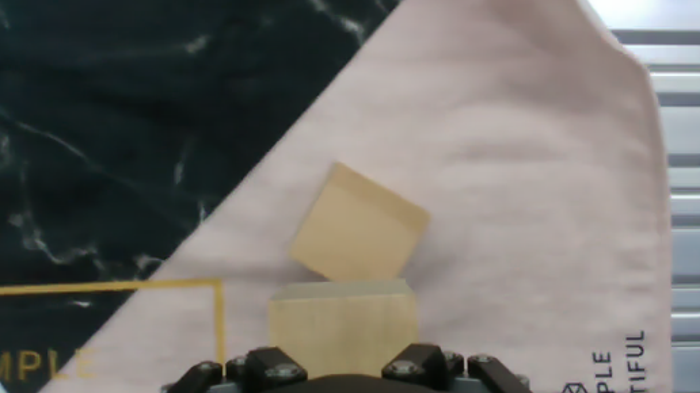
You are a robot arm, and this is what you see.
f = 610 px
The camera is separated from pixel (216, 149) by 38.5 centimetres.
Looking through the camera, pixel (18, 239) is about 38.5 centimetres away.
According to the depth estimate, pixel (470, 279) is 39.9 centimetres from the camera.
